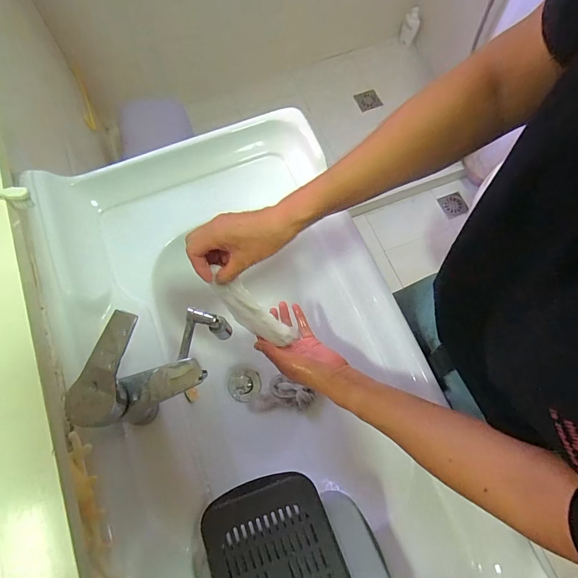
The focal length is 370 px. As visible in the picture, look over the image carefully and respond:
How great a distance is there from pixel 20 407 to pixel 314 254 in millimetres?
494

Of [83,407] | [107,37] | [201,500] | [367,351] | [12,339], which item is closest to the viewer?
[12,339]

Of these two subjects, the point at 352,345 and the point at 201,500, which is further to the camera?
the point at 352,345

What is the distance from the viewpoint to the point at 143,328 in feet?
1.850

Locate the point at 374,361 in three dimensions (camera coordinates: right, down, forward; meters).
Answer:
(0.132, 0.115, 0.579)

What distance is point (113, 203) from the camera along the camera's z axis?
626 millimetres

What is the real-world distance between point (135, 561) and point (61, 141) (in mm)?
1622

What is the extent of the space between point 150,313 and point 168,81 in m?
1.296

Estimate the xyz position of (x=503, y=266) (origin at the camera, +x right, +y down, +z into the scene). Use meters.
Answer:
(0.202, -0.019, 0.369)

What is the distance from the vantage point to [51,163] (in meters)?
1.478

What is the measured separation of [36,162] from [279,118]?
4.195ft

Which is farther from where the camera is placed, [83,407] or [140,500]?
[140,500]

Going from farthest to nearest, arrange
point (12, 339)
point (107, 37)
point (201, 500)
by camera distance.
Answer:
point (107, 37) > point (201, 500) > point (12, 339)

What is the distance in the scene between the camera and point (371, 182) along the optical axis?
1.332 feet

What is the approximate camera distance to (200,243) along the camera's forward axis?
16.19 inches

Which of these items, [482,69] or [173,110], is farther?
[173,110]

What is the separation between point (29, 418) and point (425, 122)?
41.5 centimetres

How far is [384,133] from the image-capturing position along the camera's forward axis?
383 millimetres

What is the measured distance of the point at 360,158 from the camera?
1.277 ft

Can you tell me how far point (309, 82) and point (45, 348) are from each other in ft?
5.847

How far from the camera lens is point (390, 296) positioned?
584mm

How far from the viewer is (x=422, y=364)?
0.539m

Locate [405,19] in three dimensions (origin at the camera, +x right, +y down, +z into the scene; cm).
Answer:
(51.8, -120.7, 181.0)
